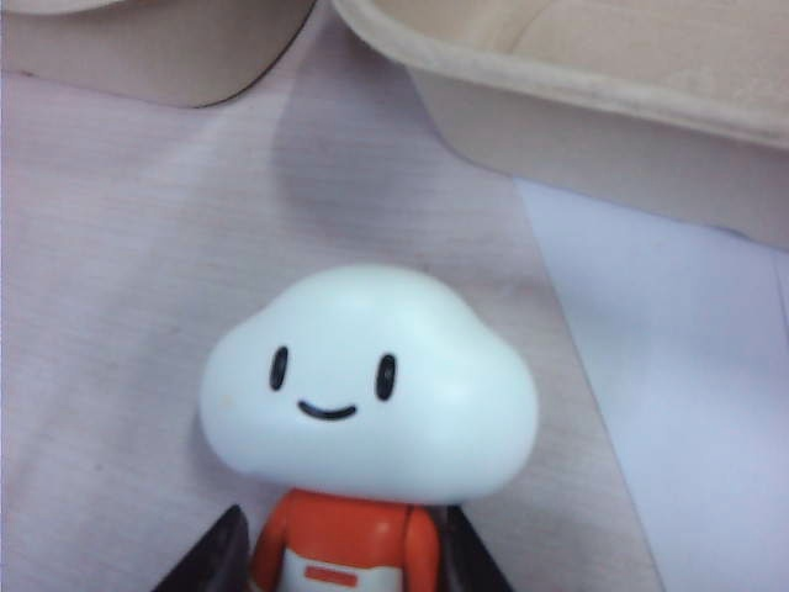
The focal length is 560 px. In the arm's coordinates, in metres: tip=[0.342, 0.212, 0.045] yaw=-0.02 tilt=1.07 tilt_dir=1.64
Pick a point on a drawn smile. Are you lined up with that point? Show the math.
Drawn smile: at (327, 413)
Where the gripper would land if it went straight down: (349, 512)
Gap right in the picture ≈ 0.001 m
Gap up in the picture ≈ 0.011 m
Picture right, in the arm's axes = (cos(yaw), sin(yaw)) = (cos(-0.02), sin(-0.02)) = (1.000, -0.020)
Picture up, in the arm's axes = (-sin(yaw), cos(yaw)) = (0.020, 1.000)
Move = gap right * picture right + gap up * picture up = 0.001 * (1.000, -0.020) + 0.011 * (0.020, 1.000) = (0.001, 0.011) m
Target = tip + move = (0.342, 0.212) + (0.001, 0.011) = (0.343, 0.223) m
Length of the move = sqrt(0.001^2 + 0.011^2) = 0.011 m
Lined up (within 0.02 m)? 0.011 < 0.02, so yes
